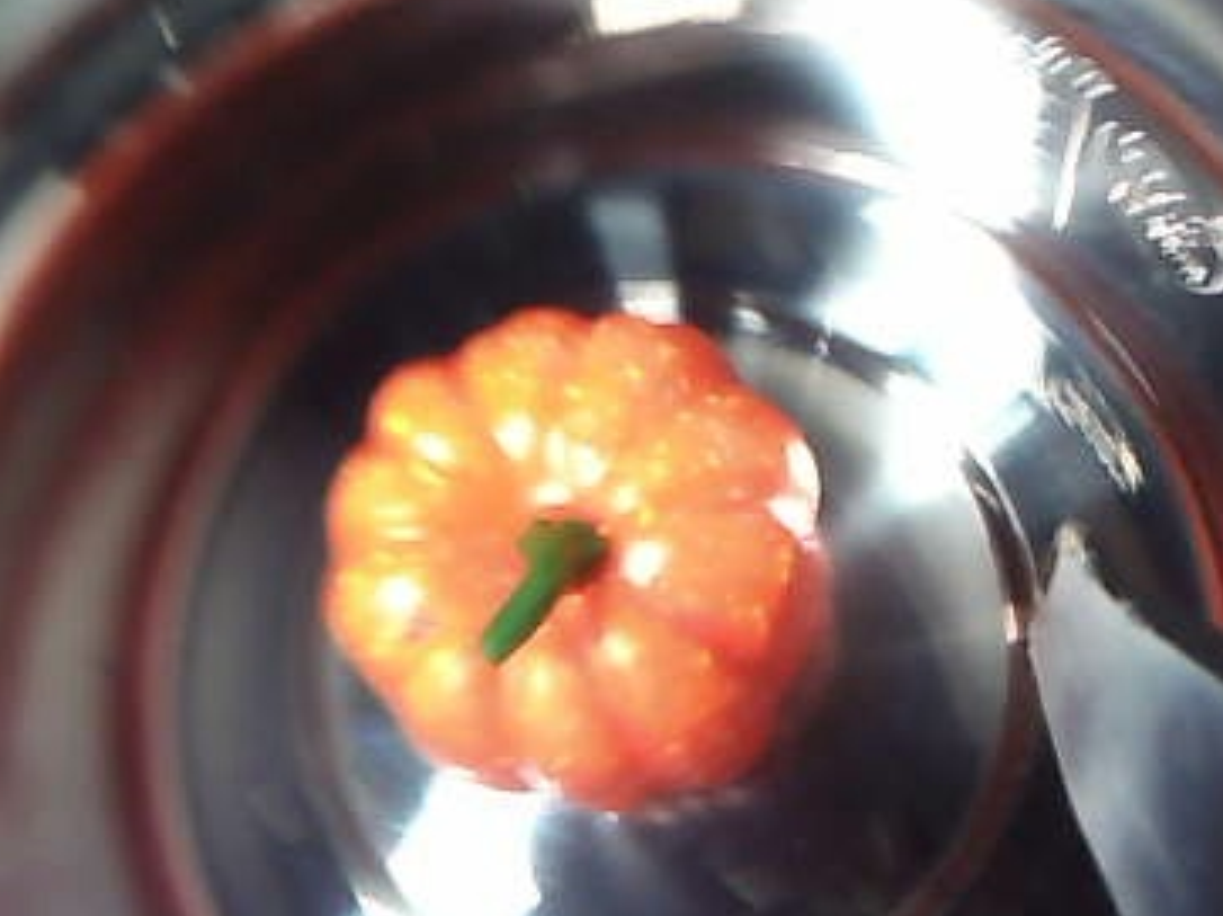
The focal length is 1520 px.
From the viewpoint of this photo, the pumpkin at (x=576, y=552) is 215 mm away.
The true width of the pumpkin at (x=576, y=552) is 75 mm.
